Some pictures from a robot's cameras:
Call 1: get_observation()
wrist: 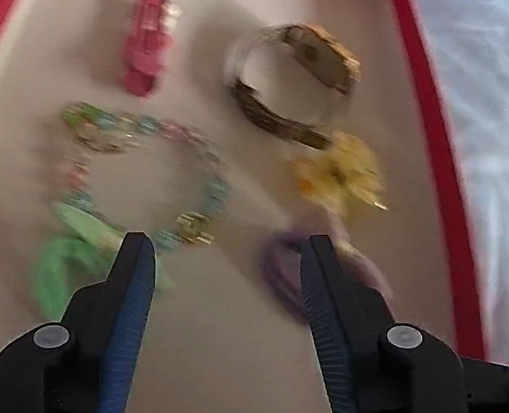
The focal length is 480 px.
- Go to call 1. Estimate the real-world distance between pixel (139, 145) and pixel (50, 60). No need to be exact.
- ~6 cm
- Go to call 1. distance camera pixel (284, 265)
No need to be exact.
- ~18 cm
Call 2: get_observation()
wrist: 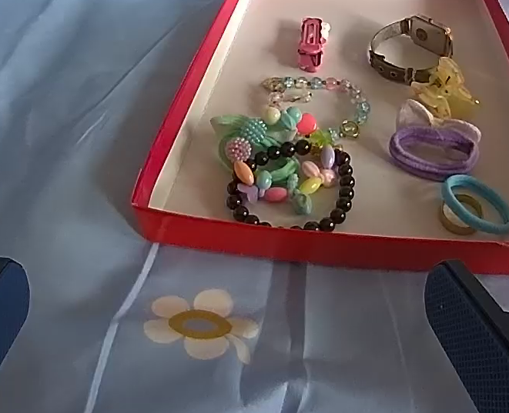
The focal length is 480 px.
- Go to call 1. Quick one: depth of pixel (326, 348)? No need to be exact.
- ~9 cm
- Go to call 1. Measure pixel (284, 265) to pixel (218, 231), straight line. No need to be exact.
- ~3 cm
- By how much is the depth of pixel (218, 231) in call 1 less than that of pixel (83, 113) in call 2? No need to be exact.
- 10 cm
